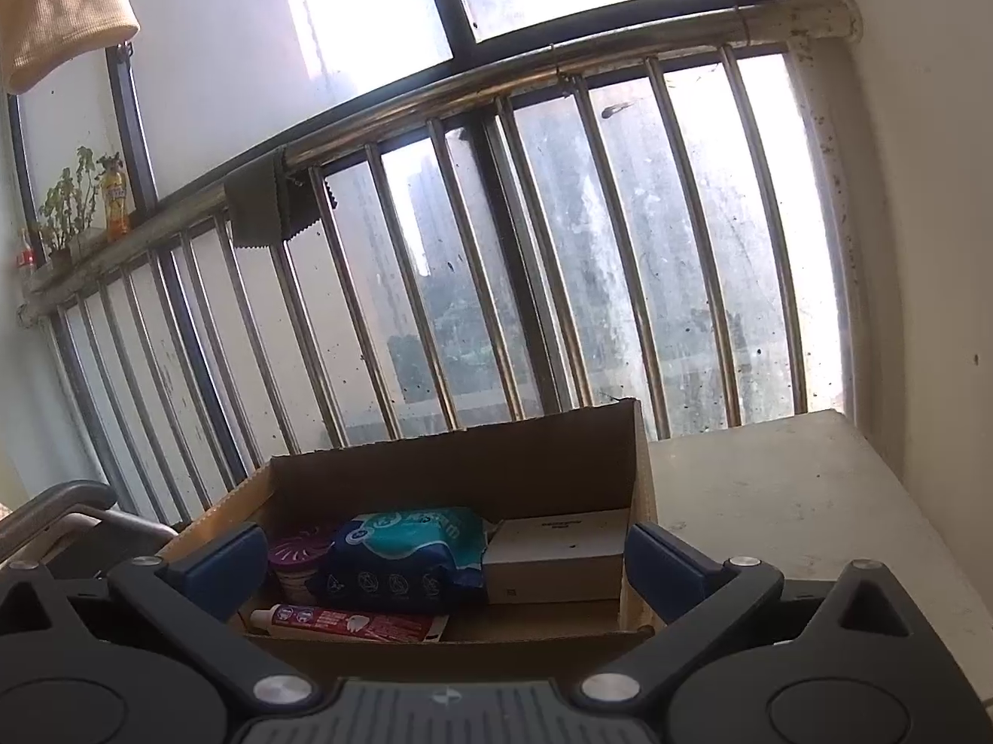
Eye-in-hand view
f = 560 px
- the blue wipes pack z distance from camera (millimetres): 371
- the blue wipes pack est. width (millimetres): 73
